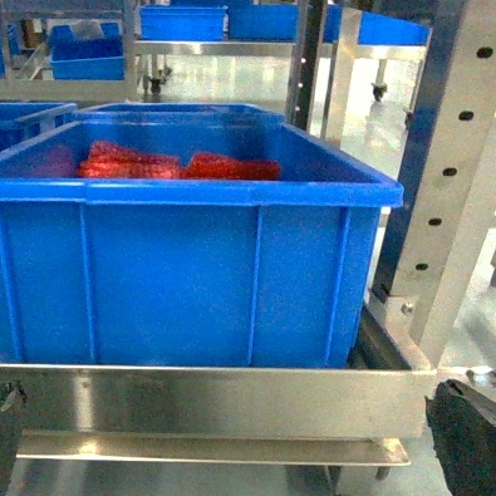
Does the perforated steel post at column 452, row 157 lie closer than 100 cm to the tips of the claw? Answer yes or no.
yes
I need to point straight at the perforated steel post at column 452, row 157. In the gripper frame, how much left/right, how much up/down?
22.9 cm to the right / 5.7 cm down
